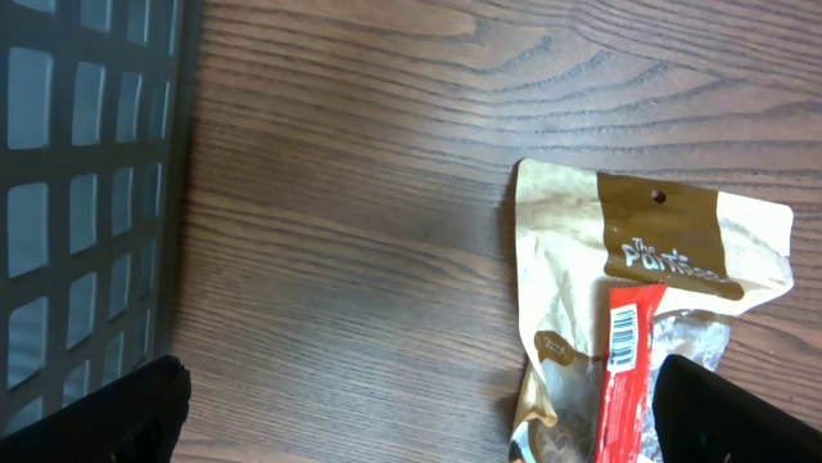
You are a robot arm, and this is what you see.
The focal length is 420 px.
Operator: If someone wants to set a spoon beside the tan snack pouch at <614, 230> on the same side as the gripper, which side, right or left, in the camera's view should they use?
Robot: Left.
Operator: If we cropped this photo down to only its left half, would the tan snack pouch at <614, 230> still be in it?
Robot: No.
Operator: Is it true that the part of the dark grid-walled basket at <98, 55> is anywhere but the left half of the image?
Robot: No.
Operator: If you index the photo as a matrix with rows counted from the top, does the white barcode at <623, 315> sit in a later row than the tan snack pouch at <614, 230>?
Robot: Yes.
